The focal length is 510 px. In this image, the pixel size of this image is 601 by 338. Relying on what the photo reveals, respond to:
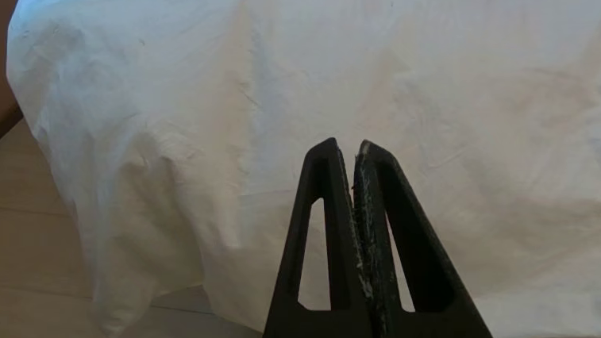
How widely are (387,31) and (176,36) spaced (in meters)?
0.178

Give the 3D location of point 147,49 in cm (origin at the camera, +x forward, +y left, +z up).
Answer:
(44.5, 13.1, 10.2)

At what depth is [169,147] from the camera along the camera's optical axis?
427 millimetres

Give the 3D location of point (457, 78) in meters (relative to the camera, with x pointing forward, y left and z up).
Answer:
(0.405, -0.124, 0.072)

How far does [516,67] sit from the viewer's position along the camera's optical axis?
405mm

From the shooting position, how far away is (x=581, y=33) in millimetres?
418

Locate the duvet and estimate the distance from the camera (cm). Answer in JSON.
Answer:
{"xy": [441, 90], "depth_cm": 40.5}

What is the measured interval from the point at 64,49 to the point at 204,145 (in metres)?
0.184

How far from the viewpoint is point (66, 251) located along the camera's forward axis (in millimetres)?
998

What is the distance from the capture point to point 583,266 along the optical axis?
0.398 metres

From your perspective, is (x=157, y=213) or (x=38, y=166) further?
(x=38, y=166)

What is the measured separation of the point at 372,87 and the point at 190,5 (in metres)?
0.177

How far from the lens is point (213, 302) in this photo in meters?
0.525

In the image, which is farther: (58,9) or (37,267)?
(37,267)

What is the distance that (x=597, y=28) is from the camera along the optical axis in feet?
1.375

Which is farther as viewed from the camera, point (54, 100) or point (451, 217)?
point (54, 100)

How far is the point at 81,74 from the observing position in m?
0.476

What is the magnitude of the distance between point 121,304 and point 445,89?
413 millimetres
